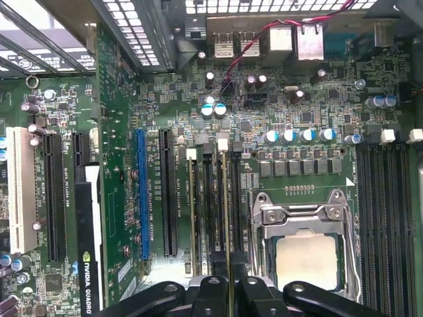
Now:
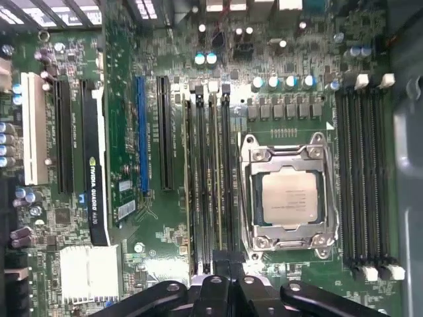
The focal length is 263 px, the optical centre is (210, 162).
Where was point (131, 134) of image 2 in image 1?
[130, 204]
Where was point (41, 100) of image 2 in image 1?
[29, 155]
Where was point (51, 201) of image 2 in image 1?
[40, 267]
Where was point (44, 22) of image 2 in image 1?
[32, 68]
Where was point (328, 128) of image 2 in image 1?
[348, 184]
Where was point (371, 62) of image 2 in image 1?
[394, 111]
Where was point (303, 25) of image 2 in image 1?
[322, 73]
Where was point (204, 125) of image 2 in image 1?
[212, 182]
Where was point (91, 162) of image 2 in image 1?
[85, 258]
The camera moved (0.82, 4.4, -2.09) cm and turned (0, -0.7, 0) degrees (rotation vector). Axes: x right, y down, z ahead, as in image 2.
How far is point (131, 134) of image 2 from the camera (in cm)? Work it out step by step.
Match in image 1: (130, 204)
Lens distortion: small
With the camera's turn undone = (130, 204) rotated by (0, 0.7, 0) degrees = (133, 204)
Shift in y = 204 - 134 = 70 px
Pixels from centre = 204 - 162 = 42 px
Depth = (focal length × move down - pixels from centre × move ahead) / shift = (263 × 4.4 - 42 × (-2.09)) / 70 = (1157.2 - (-87.78)) / 70 = 1244.98 / 70 = 17.8 cm
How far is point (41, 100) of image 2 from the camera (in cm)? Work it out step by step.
Match in image 1: (29, 155)
Lens distortion: small
With the camera's turn undone = (29, 155) rotated by (0, 0.7, 0) degrees = (34, 155)
Shift in y = 155 - 100 = 55 px
Pixels from centre = 155 - 162 = -7 px
Depth = (focal length × move down - pixels from centre × move ahead) / shift = (263 × 4.4 - (-7) × (-2.09)) / 55 = (1157.2 - 14.63) / 55 = 1142.57 / 55 = 20.8 cm
